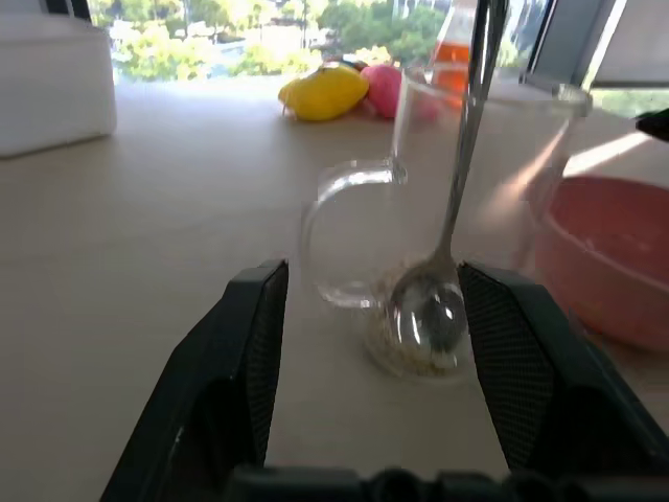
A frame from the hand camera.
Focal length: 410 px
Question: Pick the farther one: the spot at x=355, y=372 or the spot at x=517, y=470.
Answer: The spot at x=355, y=372

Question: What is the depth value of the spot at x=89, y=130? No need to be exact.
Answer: 39 centimeters

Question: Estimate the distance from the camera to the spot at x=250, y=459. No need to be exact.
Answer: 7 centimeters

